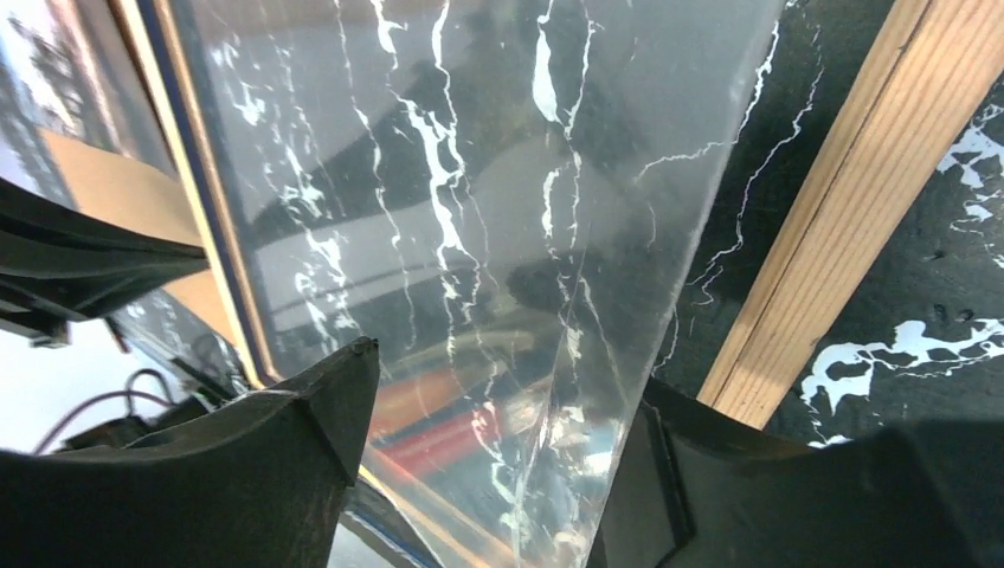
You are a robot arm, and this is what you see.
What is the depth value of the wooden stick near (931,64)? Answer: Along the camera's viewing axis, the wooden stick near (931,64) is 10.5cm out.
